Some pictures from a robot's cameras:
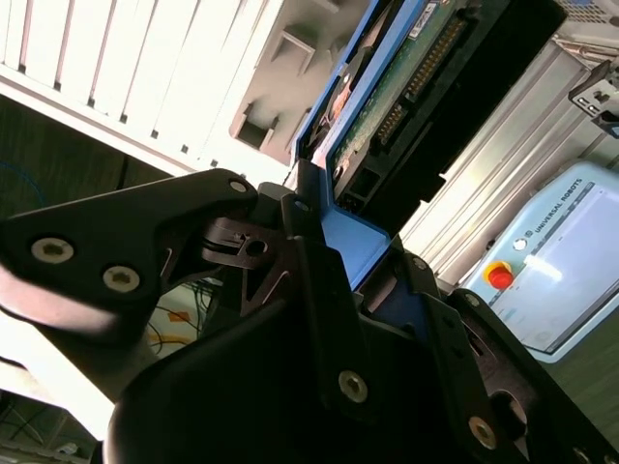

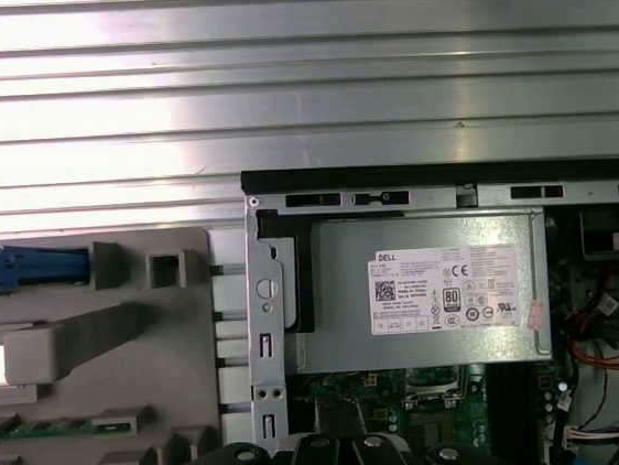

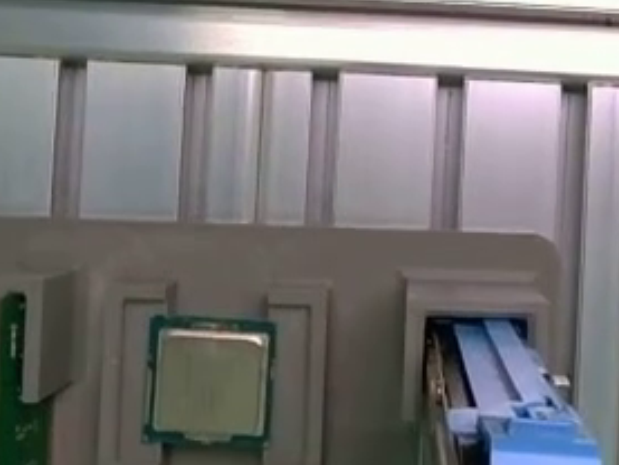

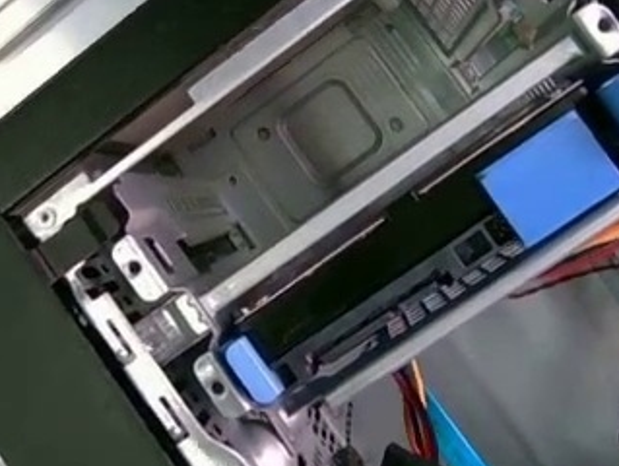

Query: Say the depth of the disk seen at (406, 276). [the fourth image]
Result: about 18.9 centimetres
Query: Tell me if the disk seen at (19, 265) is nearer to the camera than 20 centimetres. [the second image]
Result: no
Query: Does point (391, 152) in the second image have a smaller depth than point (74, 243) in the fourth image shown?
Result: no
